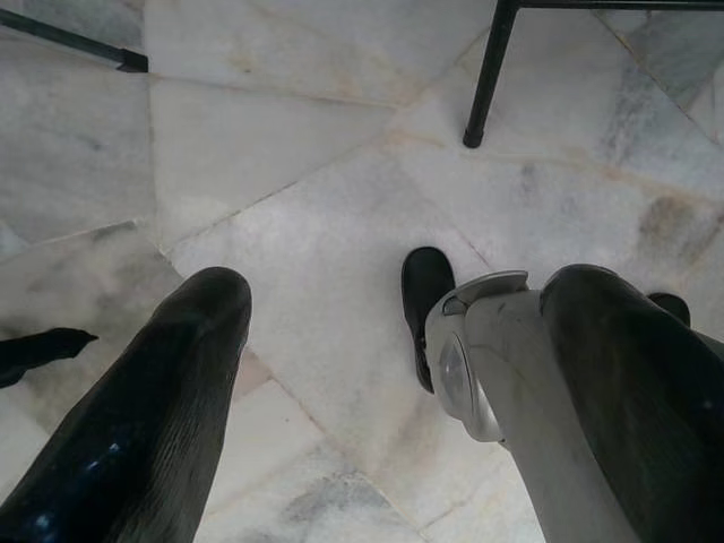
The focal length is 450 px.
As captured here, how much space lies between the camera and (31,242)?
62.7 cm

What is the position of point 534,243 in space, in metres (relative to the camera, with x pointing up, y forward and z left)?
(0.034, 0.597, -0.226)

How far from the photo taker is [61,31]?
20.65 inches

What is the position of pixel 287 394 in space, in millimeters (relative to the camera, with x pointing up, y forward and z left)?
(-168, 617, 100)

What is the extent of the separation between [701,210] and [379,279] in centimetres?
42.9

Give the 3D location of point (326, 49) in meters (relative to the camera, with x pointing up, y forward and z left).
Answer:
(0.287, 0.595, 0.046)

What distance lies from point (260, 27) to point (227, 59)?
2.34 inches

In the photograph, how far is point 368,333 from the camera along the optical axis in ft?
1.997

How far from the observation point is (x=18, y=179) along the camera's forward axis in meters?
0.624

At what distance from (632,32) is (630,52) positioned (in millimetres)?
25

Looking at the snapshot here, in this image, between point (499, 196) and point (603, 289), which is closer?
point (603, 289)

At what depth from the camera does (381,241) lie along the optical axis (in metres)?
0.604

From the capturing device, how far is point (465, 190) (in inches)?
23.49

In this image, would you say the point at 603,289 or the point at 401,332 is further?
the point at 401,332

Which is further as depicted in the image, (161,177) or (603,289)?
(161,177)

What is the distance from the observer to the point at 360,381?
61.1cm

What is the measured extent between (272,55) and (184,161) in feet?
0.591

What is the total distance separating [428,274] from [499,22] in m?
0.283

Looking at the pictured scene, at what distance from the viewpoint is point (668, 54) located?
577 millimetres

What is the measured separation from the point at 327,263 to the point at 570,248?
1.048 ft

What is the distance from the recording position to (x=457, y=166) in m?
0.596
